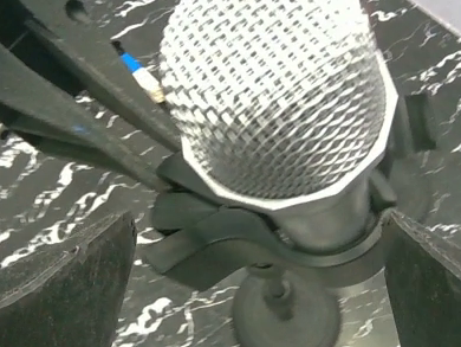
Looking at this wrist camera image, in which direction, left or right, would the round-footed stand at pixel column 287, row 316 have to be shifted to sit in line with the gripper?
left

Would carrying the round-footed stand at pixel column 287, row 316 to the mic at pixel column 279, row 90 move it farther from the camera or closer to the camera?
closer

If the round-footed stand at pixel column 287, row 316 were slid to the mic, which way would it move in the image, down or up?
up

